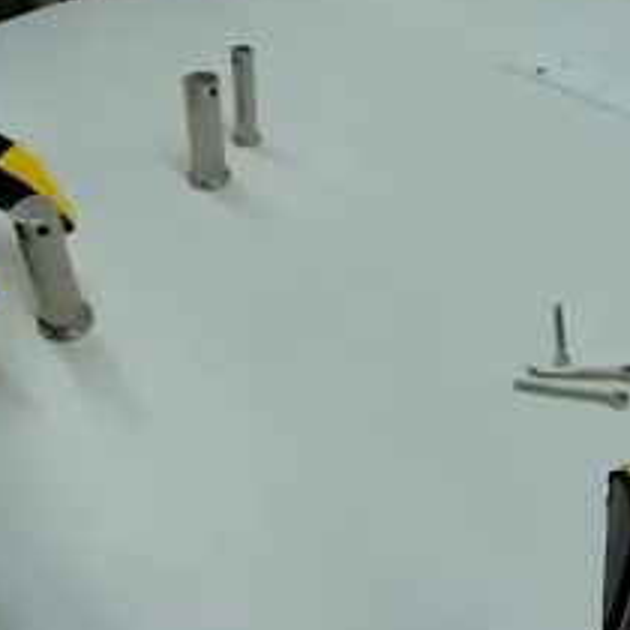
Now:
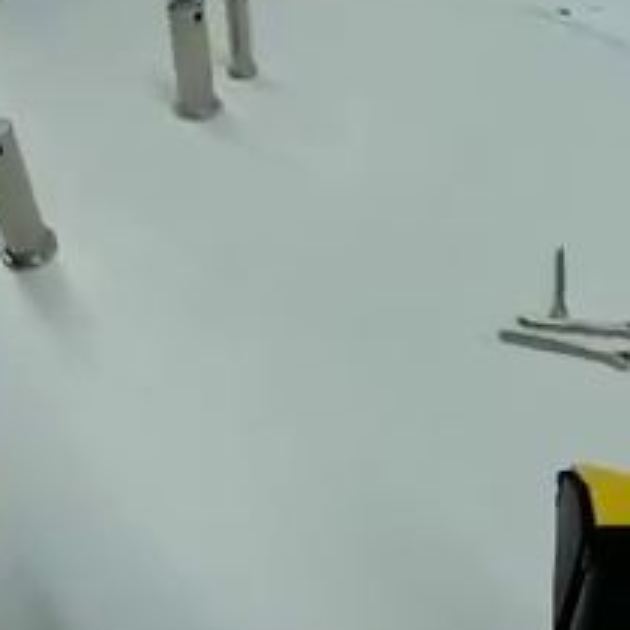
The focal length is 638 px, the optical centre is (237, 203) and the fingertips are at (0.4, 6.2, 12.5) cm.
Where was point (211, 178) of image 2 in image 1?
[229, 247]
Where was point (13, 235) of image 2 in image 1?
[52, 309]
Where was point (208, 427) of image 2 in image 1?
[260, 485]
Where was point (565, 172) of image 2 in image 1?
[554, 229]
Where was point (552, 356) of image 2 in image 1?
[558, 402]
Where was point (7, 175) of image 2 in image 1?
[49, 253]
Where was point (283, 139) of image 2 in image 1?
[292, 206]
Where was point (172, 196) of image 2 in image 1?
[198, 267]
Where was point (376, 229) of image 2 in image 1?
[390, 293]
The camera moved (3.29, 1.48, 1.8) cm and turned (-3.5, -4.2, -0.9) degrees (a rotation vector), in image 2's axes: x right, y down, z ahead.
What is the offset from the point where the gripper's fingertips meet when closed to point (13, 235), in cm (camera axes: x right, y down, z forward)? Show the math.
In image 1: (52, 309)
Lens distortion: small
Without the rotation = (52, 309) rotated by (3.5, 4.2, 0.9) degrees = (102, 265)
Shift in x = 102 - 13 = 89 px
Pixels from centre = 102 - 237 = -135 px
Depth = (focal length * move right - pixels from centre * move ahead) / shift = (638 * 3.29 - (-135) * 1.8) / 89 = (2099.02 - (-243)) / 89 = 2342.02 / 89 = 26.3 cm
Right of the camera: about -9.7 cm
Down from the camera: about 1.4 cm
From the fingertips = (right, down, depth) - fingertips = (-9.7, 1.4, 26.3) - (0.4, 6.2, 12.5) = (-10.1, -4.8, 13.8) cm
Between the fingers? no
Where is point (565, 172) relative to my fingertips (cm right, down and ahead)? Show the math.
In image 1: (554, 229)
Lens distortion: noticeable, but triangulation still works here
Without the rotation = (554, 229) rotated by (3.5, 4.2, 0.9) degrees = (614, 196)
Shift in x = 614 - 565 = 49 px
Pixels from centre = 614 - 237 = 377 px
Depth = (focal length * move right - pixels from centre * move ahead) / shift = (638 * 3.29 - 377 * 1.8) / 49 = (2099.02 - 678.6) / 49 = 1420.42 / 49 = 29.0 cm
Right of the camera: about 16.4 cm
Down from the camera: about -1.5 cm
From the fingertips = (right, down, depth) - fingertips = (16.4, -1.5, 29.0) - (0.4, 6.2, 12.5) = (16.0, -7.7, 16.5) cm
Between the fingers? no
